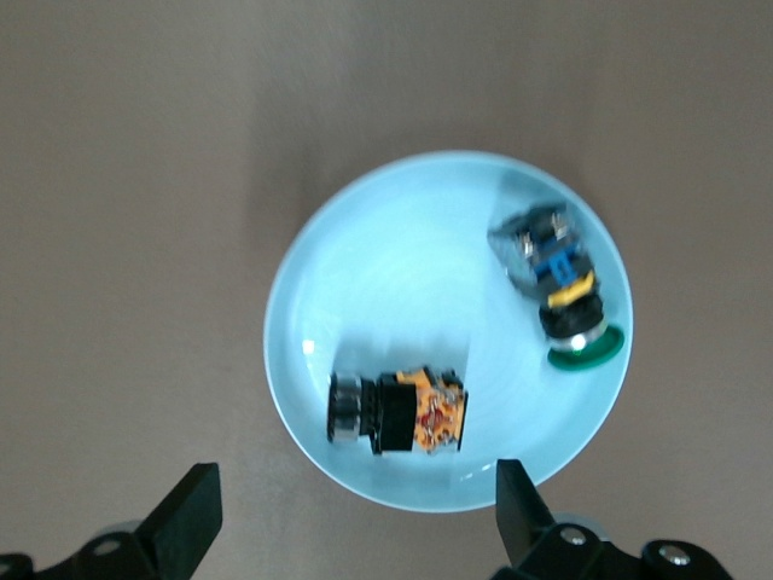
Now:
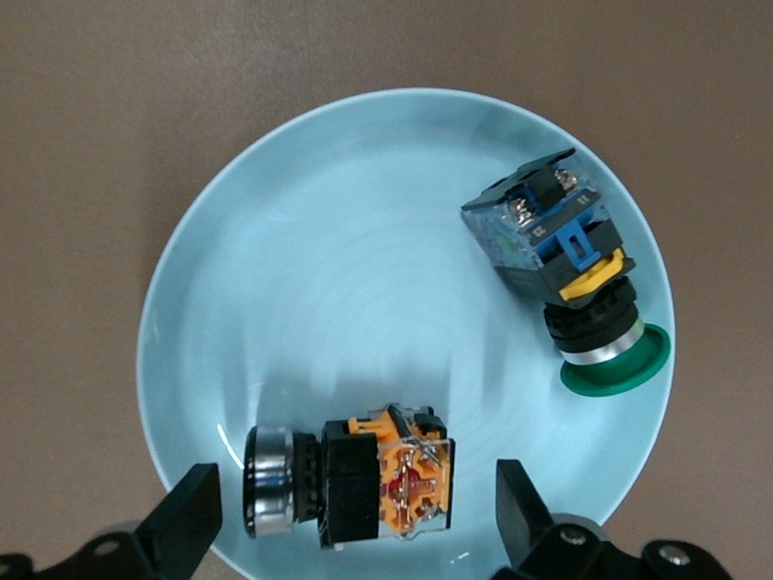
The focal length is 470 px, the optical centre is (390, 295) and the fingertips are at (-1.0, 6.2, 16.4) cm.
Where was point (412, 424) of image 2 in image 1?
[439, 379]
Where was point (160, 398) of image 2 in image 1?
[273, 347]
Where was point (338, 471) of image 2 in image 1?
[389, 405]
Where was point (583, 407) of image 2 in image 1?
[563, 380]
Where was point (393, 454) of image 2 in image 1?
[426, 397]
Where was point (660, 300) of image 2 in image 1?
[623, 308]
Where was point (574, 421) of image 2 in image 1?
[554, 389]
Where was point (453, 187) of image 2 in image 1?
[483, 217]
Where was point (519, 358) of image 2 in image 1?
[520, 341]
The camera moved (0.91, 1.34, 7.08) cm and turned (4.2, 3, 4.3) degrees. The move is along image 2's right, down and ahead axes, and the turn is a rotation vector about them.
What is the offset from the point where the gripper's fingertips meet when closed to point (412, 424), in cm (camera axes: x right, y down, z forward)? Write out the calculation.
Same point in image 1: (439, 379)
Lens distortion: small
With the camera's turn undone = (439, 379) rotated by (-4.2, -3, -4.3) degrees = (422, 412)
Disparity in y = 412 − 424 = -12 px
Pixels from centre = 412 − 295 = 117 px
Depth = (focal length × move down − pixels from centre × move ahead) / disparity = (470 × 1.34 − 117 × 7.08) / (-12) = (629.8 − 828.36) / (-12) = -198.56 / (-12) = 16.5 cm
Right of the camera = (x − centre x) × depth / focal length = (412 − 390) × 16.5 / 470 = 0.8 cm
Down from the camera = (y − centre y) × depth / focal length = (424 − 295) × 16.5 / 470 = 4.5 cm
From the fingertips = (right, down, depth) − fingertips = (0.8, 4.5, 16.5) − (-1.0, 6.2, 16.4) = (1.8, -1.7, 0.1) cm
Is that point where the fingertips would close? maybe
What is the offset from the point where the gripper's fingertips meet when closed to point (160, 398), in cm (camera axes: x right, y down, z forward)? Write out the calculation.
Same point in image 1: (273, 347)
Lens distortion: small
With the camera's turn undone = (273, 347) rotated by (-4.2, -3, -4.3) degrees = (251, 393)
Disparity in x = 251 − 160 = 91 px
Pixels from centre = 251 − 390 = -139 px
Depth = (focal length × move right − pixels from centre × move ahead) / disparity = (470 × 0.91 − (-139) × 7.08) / 91 = (427.7 − (-984.12)) / 91 = 1411.82 / 91 = 15.5 cm
Right of the camera = (x − centre x) × depth / focal length = (160 − 390) × 15.5 / 470 = -7.6 cm
Down from the camera = (y − centre y) × depth / focal length = (398 − 295) × 15.5 / 470 = 3.4 cm
From the fingertips = (right, down, depth) − fingertips = (-7.6, 3.4, 15.5) − (-1.0, 6.2, 16.4) = (-6.6, -2.8, -0.9) cm
Is that point where the fingertips would close? no
